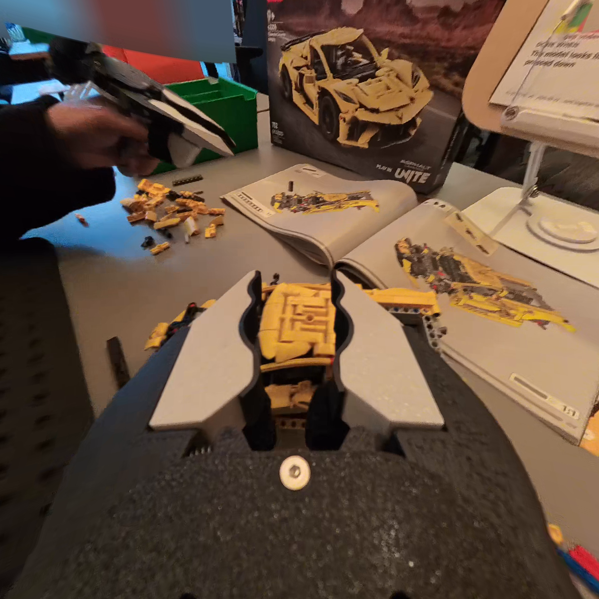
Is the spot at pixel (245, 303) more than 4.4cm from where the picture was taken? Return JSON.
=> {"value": true}
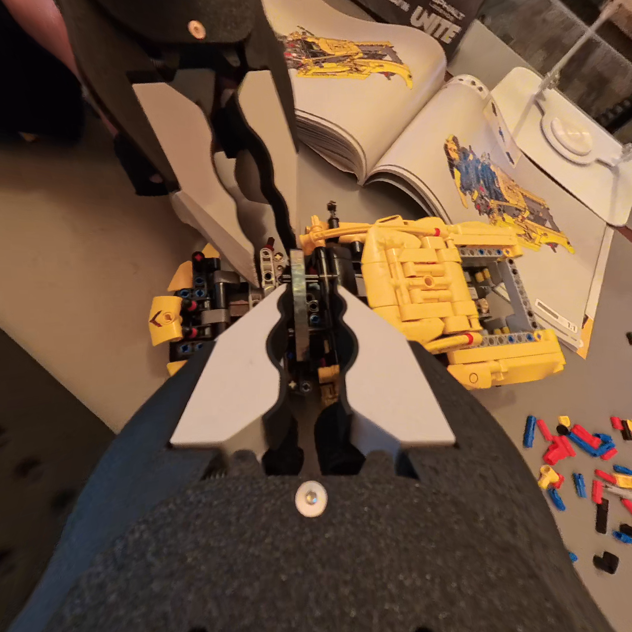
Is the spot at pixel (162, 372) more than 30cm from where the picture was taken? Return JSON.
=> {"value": false}
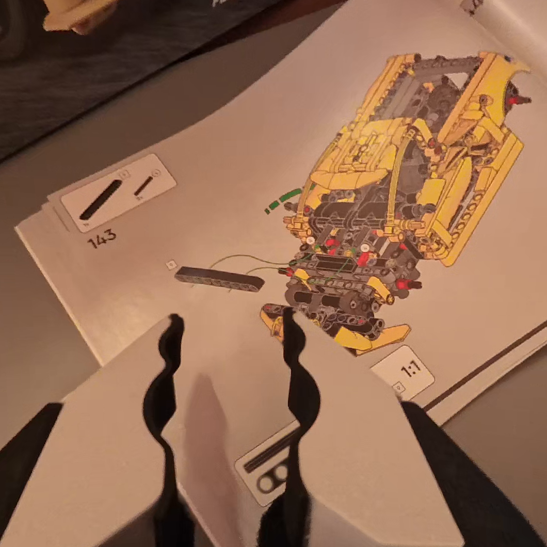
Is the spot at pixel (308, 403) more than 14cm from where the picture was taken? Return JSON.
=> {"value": false}
